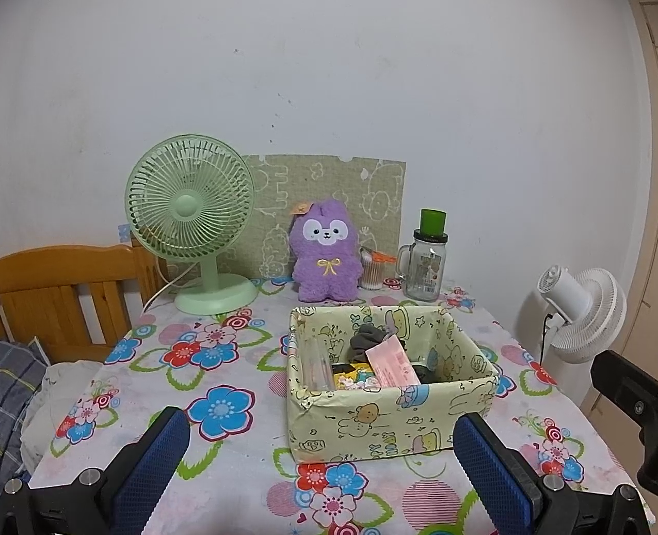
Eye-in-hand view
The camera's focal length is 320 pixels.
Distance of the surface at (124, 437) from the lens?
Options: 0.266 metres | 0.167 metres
0.266 metres
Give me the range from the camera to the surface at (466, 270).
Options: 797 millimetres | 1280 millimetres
797 millimetres
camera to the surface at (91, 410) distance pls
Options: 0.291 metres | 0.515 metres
0.291 metres
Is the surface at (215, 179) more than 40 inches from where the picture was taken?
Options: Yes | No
No
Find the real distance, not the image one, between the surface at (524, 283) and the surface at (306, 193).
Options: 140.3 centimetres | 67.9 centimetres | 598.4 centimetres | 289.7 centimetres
67.9 centimetres
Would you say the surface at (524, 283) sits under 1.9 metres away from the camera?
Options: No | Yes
Yes
